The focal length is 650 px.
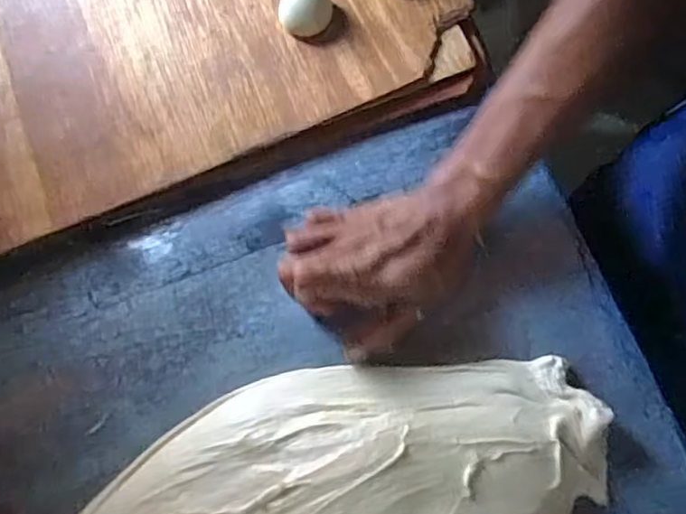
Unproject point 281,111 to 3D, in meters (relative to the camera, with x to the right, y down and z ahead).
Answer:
(-0.047, -0.117, 0.511)

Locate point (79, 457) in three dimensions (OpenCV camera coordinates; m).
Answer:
(-0.176, 0.132, 0.482)

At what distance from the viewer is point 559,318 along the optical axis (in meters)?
0.464

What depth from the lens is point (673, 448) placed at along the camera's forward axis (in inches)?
17.02

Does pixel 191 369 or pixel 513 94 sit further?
pixel 191 369

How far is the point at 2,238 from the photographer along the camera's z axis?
508mm

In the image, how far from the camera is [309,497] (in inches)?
16.30

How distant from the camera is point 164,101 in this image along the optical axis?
524mm

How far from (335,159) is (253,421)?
20.6 cm

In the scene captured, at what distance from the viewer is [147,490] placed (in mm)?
446

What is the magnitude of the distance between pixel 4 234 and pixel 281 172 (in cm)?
20.9

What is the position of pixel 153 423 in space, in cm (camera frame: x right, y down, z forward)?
(-12.8, 11.1, 47.9)

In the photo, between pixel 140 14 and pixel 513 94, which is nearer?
pixel 513 94

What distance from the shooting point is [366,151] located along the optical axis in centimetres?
52.0

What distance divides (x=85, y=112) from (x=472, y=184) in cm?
31.8

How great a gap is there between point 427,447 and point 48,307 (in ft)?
0.977

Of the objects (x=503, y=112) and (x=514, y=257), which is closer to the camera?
(x=503, y=112)

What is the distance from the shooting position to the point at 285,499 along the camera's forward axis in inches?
16.42

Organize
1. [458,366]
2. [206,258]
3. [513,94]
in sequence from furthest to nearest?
1. [206,258]
2. [458,366]
3. [513,94]

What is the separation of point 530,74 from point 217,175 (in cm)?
25.4

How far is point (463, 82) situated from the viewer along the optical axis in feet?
1.669

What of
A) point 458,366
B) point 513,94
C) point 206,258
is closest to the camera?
point 513,94

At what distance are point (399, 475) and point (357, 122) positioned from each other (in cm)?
26.1
